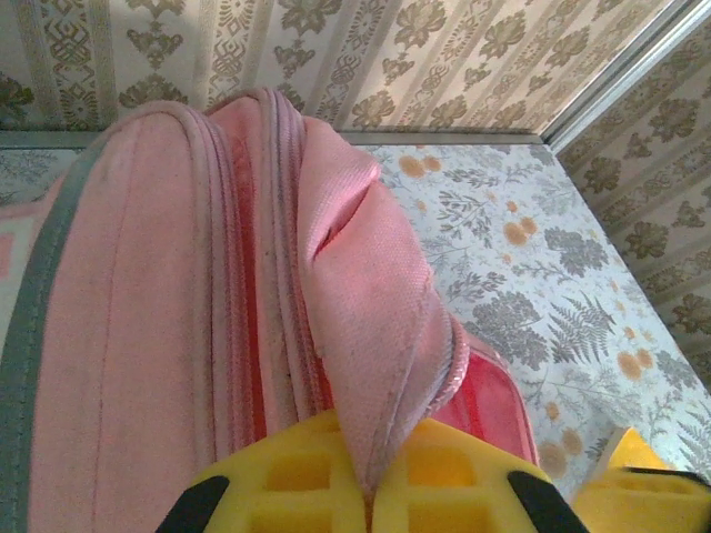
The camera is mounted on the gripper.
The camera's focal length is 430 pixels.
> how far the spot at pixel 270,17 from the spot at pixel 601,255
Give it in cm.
The distance is about 59.6 centimeters.
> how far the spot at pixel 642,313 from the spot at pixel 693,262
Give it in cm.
The distance is about 12.2 centimeters.
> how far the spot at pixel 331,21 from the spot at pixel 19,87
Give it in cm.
The distance is about 30.8 centimeters.
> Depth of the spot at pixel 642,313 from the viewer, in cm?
It's roughly 66.3 centimeters from the lens.
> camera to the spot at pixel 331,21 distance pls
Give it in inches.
It's 18.0 inches away.
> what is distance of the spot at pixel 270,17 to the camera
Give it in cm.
Looks like 42.8 centimeters.
